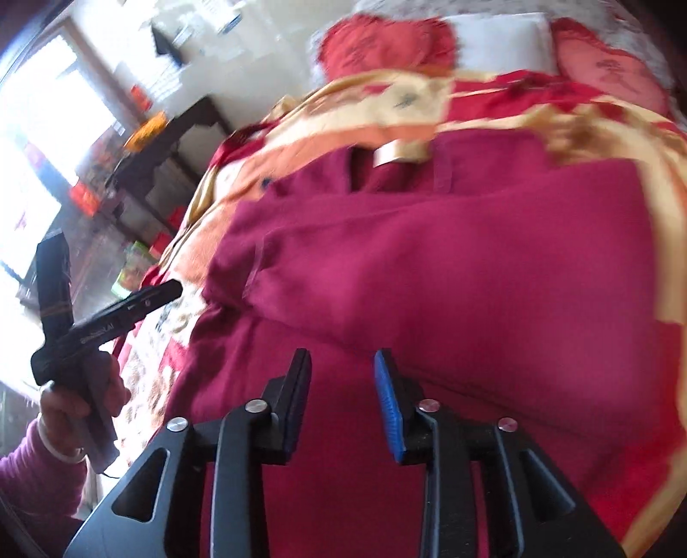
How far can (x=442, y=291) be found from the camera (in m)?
0.147

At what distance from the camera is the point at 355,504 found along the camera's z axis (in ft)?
0.367

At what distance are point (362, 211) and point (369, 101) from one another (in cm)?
21.6

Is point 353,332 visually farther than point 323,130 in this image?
No

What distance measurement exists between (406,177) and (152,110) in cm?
244.4

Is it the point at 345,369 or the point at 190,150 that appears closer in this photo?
the point at 345,369

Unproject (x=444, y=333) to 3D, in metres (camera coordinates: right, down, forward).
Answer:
(0.055, 0.025, 0.138)

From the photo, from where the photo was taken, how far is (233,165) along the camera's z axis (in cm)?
41.2

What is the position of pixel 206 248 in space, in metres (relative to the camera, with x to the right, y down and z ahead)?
(-0.190, -0.055, 0.328)

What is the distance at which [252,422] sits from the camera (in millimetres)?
72

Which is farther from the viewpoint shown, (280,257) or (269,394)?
(280,257)

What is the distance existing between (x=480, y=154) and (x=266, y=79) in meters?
1.510

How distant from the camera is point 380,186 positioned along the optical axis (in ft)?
0.684

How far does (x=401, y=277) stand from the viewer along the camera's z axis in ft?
0.539

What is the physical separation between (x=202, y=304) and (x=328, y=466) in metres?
0.236

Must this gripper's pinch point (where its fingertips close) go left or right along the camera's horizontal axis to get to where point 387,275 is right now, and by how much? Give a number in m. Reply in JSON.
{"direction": "right", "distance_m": 0.027}

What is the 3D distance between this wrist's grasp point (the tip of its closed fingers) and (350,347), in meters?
0.039

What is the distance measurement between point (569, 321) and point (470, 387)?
0.209 ft

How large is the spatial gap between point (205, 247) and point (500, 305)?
35.2 centimetres

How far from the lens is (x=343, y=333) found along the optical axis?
0.171 m

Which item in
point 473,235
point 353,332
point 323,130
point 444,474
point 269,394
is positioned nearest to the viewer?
point 444,474

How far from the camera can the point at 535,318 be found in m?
0.109

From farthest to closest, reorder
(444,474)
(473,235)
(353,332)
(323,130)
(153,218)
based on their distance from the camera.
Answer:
(153,218)
(323,130)
(353,332)
(473,235)
(444,474)

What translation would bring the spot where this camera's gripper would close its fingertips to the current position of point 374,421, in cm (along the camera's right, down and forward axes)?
(1.6, 4.0, 0.8)

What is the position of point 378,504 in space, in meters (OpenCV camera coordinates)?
(0.019, 0.118, 0.108)

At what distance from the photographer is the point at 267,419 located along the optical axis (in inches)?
2.99

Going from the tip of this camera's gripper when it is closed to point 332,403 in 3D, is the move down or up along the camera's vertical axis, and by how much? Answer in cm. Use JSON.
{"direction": "down", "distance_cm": 3.5}
